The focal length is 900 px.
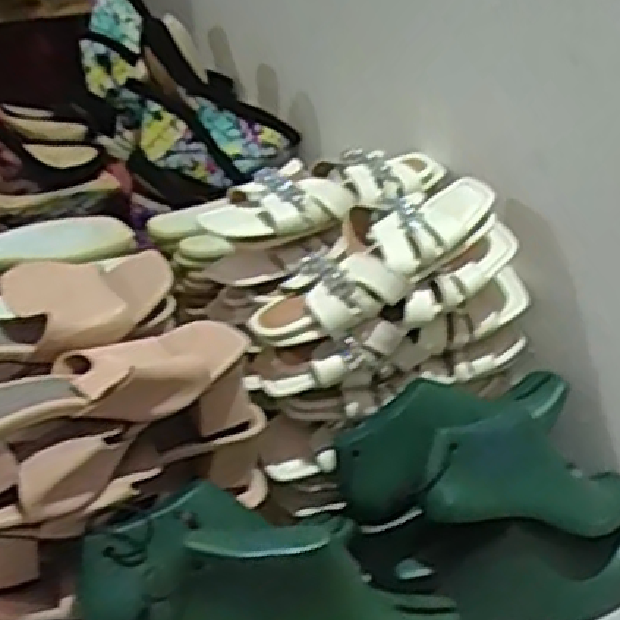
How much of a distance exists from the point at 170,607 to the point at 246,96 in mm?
796

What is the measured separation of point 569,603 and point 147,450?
1.232ft

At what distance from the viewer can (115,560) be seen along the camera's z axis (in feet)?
2.139

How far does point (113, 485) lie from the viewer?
0.665 meters

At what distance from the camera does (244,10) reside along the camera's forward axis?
1.187 metres

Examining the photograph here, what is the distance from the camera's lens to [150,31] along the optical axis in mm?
1044

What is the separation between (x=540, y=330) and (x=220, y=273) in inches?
12.59

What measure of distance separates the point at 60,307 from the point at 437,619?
14.84 inches

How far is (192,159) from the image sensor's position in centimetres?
109.3

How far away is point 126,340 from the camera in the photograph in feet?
2.364

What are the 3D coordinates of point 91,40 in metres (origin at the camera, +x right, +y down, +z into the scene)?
(-0.282, -0.349, 1.156)

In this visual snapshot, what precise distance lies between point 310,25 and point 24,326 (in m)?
0.615

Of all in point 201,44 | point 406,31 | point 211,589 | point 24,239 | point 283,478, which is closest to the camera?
point 211,589

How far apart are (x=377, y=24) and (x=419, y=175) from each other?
0.306m

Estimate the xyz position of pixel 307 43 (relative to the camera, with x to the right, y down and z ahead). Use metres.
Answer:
(-0.004, -0.346, 1.149)

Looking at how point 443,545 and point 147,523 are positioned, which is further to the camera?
point 443,545

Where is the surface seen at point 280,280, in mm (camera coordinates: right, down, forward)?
(-27, -27, 829)

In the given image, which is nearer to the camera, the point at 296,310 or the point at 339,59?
the point at 296,310

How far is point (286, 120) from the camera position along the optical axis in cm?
117.7

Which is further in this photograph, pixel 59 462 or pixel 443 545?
pixel 443 545

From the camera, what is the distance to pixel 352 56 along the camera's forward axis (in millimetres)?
1119

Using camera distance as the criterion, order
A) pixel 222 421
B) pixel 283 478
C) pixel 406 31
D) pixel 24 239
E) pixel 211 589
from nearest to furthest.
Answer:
pixel 211 589, pixel 222 421, pixel 283 478, pixel 24 239, pixel 406 31

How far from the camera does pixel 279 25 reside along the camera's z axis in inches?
44.90
